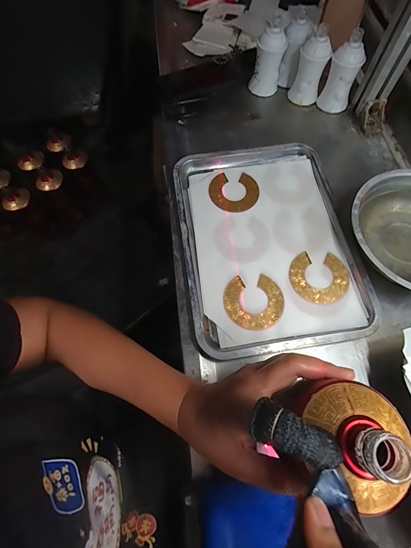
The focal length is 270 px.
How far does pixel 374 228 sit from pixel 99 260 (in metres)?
0.753

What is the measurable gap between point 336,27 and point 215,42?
267 mm

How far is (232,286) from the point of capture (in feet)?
1.293

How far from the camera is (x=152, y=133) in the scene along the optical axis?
1.151m

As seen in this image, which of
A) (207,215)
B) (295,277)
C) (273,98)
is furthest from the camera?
(273,98)

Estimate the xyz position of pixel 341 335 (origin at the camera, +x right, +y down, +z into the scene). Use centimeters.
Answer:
(18.1, 8.2, 35.9)

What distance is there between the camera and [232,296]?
388 mm

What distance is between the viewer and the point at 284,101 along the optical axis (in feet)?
1.866

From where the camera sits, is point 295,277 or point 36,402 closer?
point 36,402

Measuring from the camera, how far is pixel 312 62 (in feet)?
1.639

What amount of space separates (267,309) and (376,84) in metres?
0.452

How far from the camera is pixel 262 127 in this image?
0.540 metres

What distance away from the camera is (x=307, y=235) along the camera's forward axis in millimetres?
427

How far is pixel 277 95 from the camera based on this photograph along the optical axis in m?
0.576

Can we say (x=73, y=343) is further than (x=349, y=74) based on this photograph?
No

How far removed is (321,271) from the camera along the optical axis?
1.323ft

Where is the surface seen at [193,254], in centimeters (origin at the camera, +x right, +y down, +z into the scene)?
(-1.8, -2.9, 40.5)

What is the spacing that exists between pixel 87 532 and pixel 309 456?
166 millimetres

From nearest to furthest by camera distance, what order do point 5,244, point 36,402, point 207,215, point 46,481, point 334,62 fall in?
point 46,481 < point 36,402 < point 207,215 < point 334,62 < point 5,244

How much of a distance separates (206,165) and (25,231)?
28.22 inches

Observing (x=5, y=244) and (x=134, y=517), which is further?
(x=5, y=244)

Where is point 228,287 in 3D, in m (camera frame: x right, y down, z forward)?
(0.033, 0.020, 0.393)

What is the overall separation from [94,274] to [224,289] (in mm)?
602
